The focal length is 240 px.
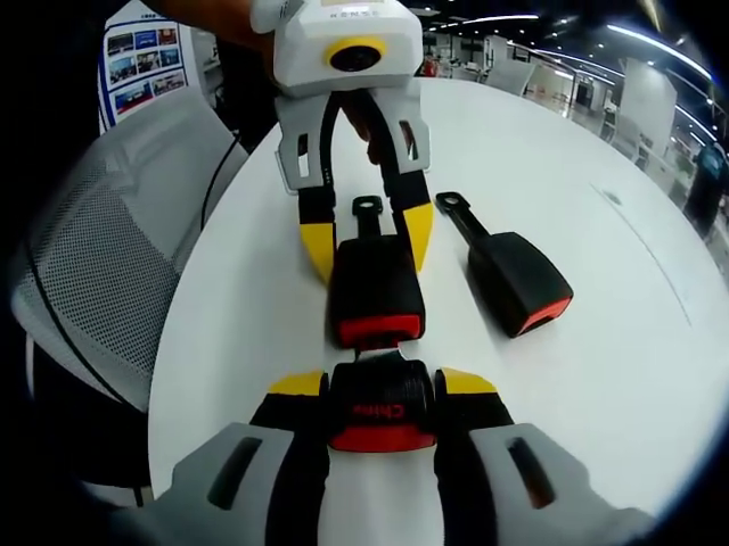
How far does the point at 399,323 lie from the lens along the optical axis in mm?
123

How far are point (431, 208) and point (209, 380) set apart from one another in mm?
197

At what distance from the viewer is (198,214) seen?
314 mm

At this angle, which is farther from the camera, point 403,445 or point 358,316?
point 358,316

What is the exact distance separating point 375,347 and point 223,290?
0.143 meters

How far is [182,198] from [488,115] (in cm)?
74.9

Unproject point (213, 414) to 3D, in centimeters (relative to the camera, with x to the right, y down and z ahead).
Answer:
(-10.5, 9.8, 11.1)

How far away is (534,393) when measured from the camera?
11.0 cm

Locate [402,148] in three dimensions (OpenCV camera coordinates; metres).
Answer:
(0.019, -0.074, 0.136)

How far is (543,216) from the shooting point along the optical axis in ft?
0.719

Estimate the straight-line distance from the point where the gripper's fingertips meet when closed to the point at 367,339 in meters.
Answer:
0.024

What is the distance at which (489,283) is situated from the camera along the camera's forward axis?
143 mm

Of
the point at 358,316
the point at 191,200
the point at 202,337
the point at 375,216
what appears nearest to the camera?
the point at 358,316

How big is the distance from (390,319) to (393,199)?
0.077 metres

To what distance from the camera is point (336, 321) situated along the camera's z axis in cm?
12.3

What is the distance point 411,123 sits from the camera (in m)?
0.128

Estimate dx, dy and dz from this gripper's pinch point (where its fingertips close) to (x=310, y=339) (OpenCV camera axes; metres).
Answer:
(-0.045, -0.015, 0.023)

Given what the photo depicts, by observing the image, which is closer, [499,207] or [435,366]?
[435,366]

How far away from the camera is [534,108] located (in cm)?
71.0

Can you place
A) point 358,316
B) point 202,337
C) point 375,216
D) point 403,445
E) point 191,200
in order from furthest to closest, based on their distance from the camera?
point 191,200
point 375,216
point 202,337
point 358,316
point 403,445

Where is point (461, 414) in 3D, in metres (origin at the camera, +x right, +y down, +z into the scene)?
(0.031, 0.051, 0.068)

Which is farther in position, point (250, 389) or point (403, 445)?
point (250, 389)

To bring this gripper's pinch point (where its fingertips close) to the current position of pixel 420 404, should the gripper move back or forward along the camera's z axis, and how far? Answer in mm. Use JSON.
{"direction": "back", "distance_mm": 34}

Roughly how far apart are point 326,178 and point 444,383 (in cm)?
12.8

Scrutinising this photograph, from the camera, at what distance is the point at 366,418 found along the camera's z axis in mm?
88

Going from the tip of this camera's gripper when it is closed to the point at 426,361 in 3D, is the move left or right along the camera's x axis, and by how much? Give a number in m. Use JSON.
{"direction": "right", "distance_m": 0.028}

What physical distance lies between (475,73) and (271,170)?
5140mm
